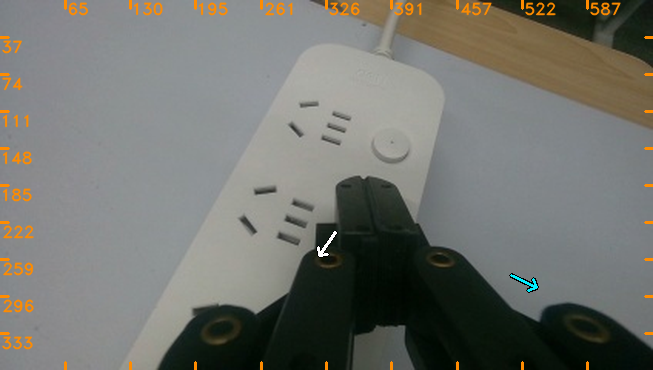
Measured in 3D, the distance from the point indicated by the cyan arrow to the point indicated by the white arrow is 11.4 centimetres.
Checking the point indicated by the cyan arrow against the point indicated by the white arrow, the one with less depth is the point indicated by the white arrow.
